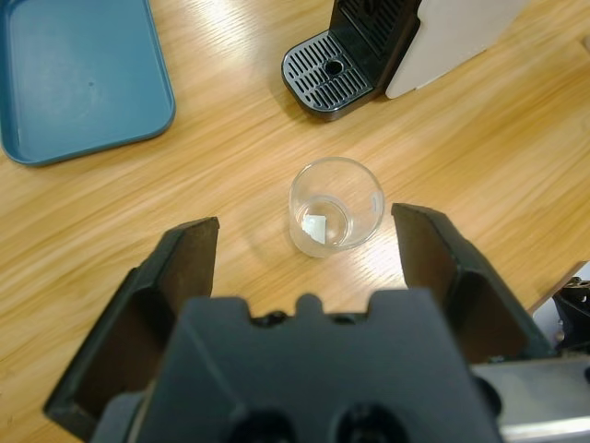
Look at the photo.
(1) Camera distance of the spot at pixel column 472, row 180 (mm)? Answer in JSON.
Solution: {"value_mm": 304}
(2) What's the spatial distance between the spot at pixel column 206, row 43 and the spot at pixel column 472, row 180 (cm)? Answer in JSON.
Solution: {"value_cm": 33.2}
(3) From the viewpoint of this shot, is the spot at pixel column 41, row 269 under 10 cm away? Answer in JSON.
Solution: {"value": false}
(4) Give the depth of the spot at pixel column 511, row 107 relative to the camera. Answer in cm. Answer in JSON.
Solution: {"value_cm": 32.5}
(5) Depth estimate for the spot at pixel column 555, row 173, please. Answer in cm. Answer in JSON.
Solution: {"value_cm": 31.5}
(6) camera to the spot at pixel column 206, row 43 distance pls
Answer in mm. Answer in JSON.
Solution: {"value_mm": 303}
